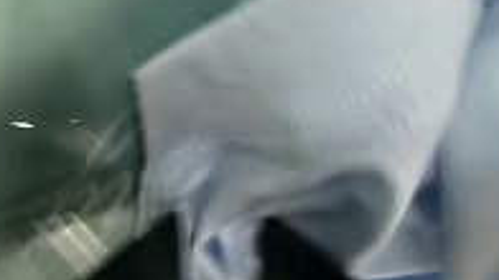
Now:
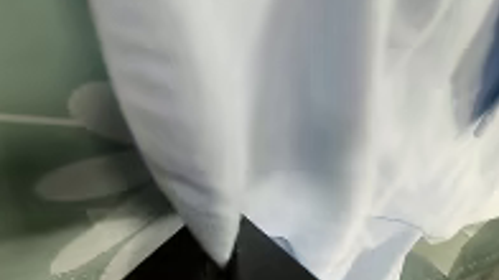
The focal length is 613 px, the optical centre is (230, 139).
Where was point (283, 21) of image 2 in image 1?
out of view
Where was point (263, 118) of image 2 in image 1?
out of view
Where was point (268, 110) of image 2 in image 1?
out of view
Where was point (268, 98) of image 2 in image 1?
out of view
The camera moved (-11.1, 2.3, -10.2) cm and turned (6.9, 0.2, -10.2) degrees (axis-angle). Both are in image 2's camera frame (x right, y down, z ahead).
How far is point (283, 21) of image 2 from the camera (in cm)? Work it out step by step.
Match in image 1: out of view, so can't triangulate
Estimated depth ≈ 14.9 cm
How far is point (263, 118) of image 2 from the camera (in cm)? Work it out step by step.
Match in image 1: out of view, so can't triangulate
Estimated depth ≈ 16.6 cm
